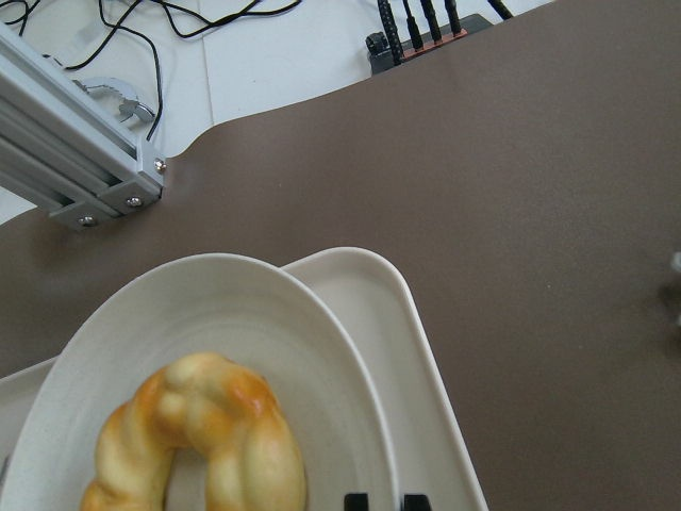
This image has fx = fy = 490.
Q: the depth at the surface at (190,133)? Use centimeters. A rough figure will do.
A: Approximately 44 centimeters.
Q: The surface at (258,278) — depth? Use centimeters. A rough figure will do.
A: Approximately 20 centimeters.
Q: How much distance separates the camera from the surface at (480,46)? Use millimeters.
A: Approximately 267 millimeters.
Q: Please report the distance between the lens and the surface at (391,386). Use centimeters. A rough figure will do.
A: Approximately 21 centimeters.
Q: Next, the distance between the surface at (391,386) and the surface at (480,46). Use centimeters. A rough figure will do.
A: Approximately 19 centimeters.
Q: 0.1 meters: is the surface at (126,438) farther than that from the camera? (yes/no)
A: Yes.
